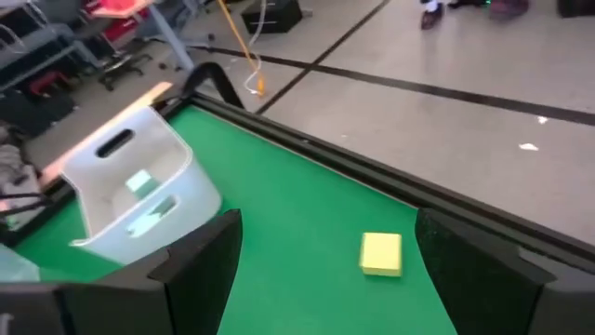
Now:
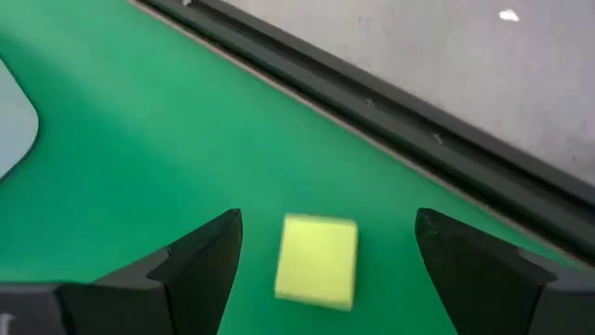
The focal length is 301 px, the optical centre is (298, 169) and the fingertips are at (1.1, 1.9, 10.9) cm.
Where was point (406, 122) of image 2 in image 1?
[434, 195]
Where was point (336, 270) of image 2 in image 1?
[391, 255]
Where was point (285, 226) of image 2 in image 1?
[365, 236]
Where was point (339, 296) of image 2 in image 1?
[394, 266]
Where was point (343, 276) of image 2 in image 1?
[395, 258]
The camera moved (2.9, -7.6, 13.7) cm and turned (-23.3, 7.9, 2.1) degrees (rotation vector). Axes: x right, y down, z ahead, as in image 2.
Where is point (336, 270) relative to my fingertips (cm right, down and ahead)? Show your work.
In image 1: (391, 255)
Lens distortion: small
With the camera's turn undone = (391, 255) rotated by (23.3, -7.9, -2.1) degrees = (345, 127)
Shift in y = 127 − 270 = -143 px
Pixels from centre = 127 − 169 = -42 px
Depth = (focal length × move down − pixels from centre × move ahead) ÷ shift = (301 × (-7.6) − (-42) × 13.7) ÷ (-143) = (-2287.6 − (-575.4)) ÷ (-143) = -1712.2 ÷ (-143) = 12.0 cm
Right of the camera = (x − centre x) × depth ÷ focal length = (336 − 298) × 12.0 ÷ 301 = 1.5 cm
Down from the camera = (y − centre y) × depth ÷ focal length = (270 − 169) × 12.0 ÷ 301 = 4.0 cm
Offset = (right, down, depth) − fingertips = (1.5, 4.0, 12.0) − (1.1, 1.9, 10.9) = (0.4, 2.1, 1.1) cm
Between the fingers? no
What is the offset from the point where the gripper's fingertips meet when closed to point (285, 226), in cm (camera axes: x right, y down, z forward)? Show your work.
In image 1: (365, 236)
Lens distortion: small
With the camera's turn undone = (365, 236) rotated by (23.3, -7.9, -2.1) degrees = (322, 110)
Shift in y = 110 − 226 = -116 px
Pixels from centre = 110 − 169 = -59 px
Depth = (focal length × move down − pixels from centre × move ahead) ÷ shift = (301 × (-7.6) − (-59) × 13.7) ÷ (-116) = (-2287.6 − (-808.3)) ÷ (-116) = -1479.3 ÷ (-116) = 12.8 cm
Right of the camera = (x − centre x) × depth ÷ focal length = (285 − 298) × 12.8 ÷ 301 = -0.6 cm
Down from the camera = (y − centre y) × depth ÷ focal length = (226 − 169) × 12.8 ÷ 301 = 2.4 cm
Offset = (right, down, depth) − fingertips = (-0.6, 2.4, 12.8) − (1.1, 1.9, 10.9) = (-1.7, 0.5, 1.9) cm
Between the fingers? no
